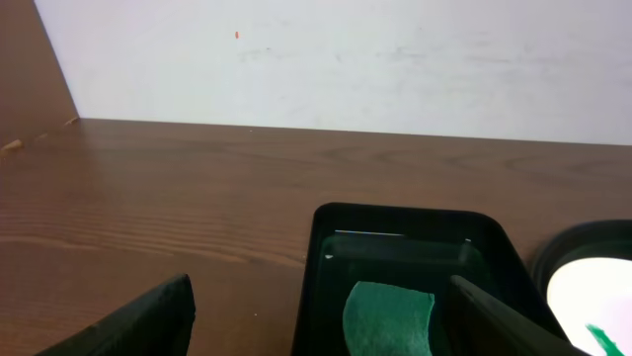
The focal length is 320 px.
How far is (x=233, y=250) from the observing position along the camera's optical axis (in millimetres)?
336

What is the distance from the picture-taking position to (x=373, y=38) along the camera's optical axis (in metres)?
0.51

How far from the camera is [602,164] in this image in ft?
1.64

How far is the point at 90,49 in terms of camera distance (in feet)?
1.89

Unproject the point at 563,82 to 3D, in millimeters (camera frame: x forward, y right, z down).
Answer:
(510, 393, -154)

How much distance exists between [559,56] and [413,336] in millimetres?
507

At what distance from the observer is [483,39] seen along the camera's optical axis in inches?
19.34

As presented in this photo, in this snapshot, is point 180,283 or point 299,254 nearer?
point 180,283

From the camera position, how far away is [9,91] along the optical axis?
51.6 centimetres

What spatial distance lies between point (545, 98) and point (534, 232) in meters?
0.28

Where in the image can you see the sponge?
(390, 316)

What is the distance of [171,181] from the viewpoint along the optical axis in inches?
17.78

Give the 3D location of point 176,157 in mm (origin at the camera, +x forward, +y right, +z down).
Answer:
(512, -229, -33)

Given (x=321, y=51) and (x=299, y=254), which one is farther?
(x=321, y=51)

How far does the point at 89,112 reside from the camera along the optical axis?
64.3cm

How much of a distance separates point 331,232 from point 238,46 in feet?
1.22

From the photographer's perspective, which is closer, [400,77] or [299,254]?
[299,254]

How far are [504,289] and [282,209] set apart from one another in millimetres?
247
